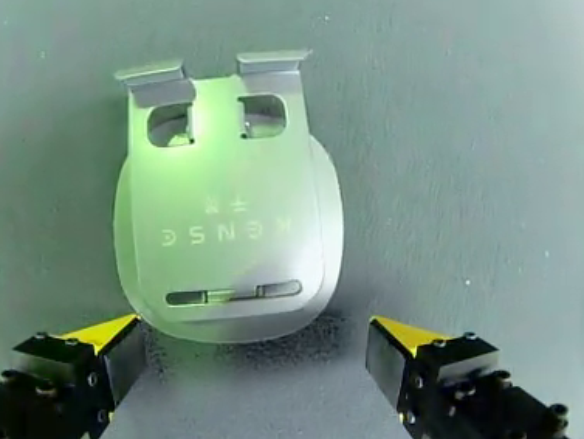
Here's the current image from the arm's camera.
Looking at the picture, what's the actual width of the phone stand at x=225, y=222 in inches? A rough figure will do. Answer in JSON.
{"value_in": 3}
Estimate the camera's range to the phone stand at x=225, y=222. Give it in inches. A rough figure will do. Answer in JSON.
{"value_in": 4}
